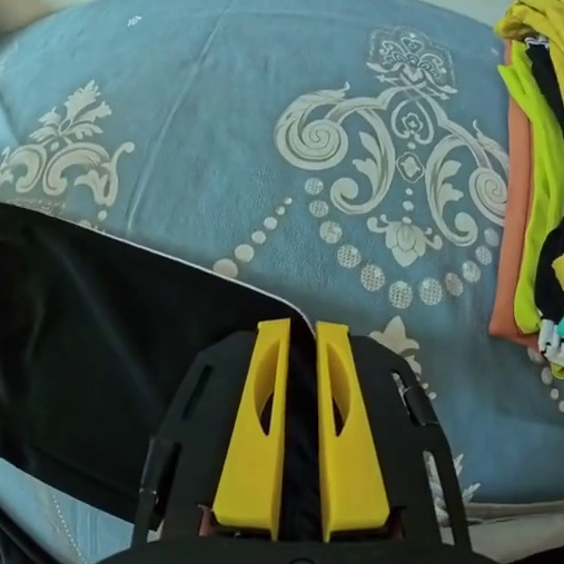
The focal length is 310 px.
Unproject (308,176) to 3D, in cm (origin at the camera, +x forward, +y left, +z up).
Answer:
(24.0, -2.0, 8.3)

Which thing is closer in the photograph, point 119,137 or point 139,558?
point 139,558

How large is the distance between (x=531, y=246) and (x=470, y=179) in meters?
0.092

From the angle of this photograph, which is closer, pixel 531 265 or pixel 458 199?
pixel 531 265

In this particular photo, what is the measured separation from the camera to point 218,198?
0.789 ft

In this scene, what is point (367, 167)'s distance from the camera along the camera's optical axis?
23.9cm

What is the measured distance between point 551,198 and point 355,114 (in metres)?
0.173

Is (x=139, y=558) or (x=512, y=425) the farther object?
(x=512, y=425)

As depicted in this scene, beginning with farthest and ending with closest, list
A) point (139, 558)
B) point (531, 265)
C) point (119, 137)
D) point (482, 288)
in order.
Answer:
point (119, 137)
point (482, 288)
point (531, 265)
point (139, 558)

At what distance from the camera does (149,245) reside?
0.235 m

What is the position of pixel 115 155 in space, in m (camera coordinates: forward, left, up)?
(0.265, 0.157, 0.124)

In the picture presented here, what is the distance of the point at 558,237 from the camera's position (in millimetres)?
144

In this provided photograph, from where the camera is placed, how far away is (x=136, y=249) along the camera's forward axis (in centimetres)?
22.8

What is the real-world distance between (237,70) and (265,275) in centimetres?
22.0

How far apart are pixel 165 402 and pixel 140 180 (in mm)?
184

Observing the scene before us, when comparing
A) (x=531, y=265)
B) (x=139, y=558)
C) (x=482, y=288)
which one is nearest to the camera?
(x=139, y=558)

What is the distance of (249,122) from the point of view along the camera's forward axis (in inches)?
10.20

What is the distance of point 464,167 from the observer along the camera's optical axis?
236 mm

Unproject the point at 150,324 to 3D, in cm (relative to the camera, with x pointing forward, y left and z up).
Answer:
(20.8, 9.3, -2.7)

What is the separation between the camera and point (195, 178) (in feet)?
0.813

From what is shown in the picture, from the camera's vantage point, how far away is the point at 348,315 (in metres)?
0.206

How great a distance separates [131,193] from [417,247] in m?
0.236

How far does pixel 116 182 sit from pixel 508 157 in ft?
1.176
